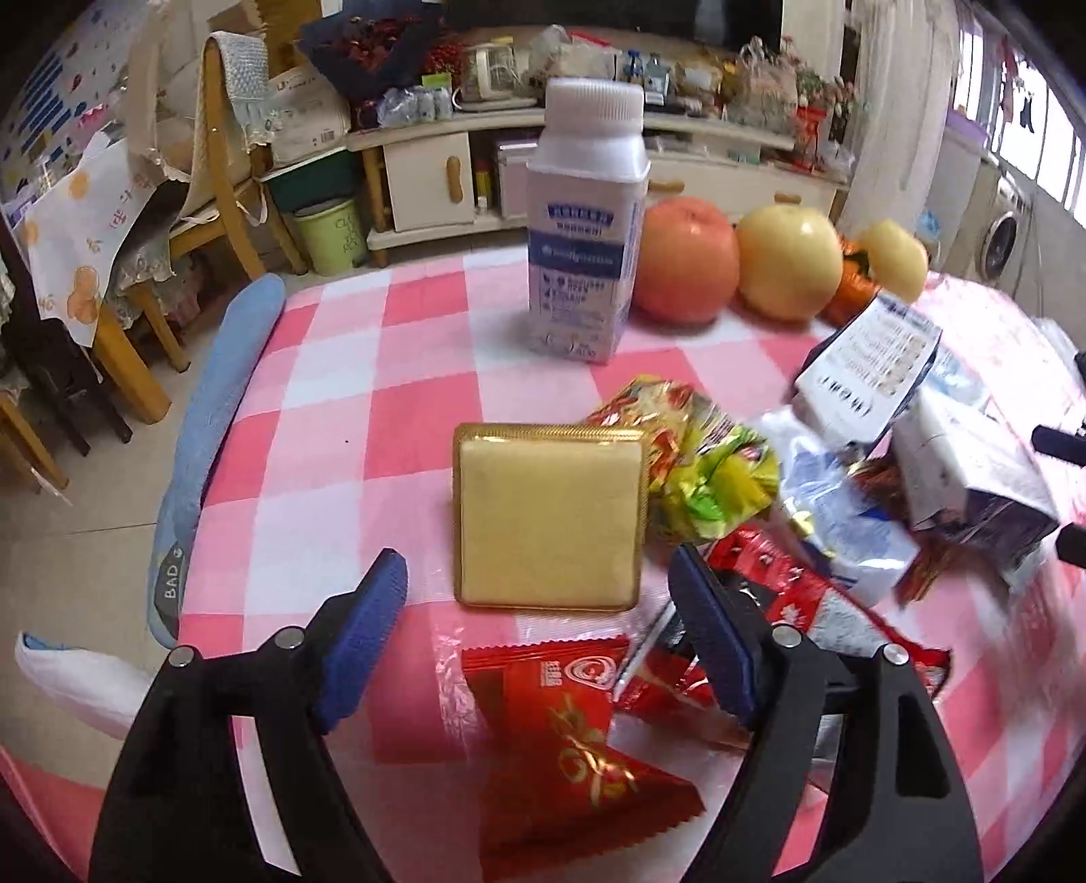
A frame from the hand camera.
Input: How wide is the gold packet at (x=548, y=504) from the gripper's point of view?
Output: about 5.9 cm
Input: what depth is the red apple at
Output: about 19.3 cm
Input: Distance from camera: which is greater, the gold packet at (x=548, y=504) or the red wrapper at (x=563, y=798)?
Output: the gold packet
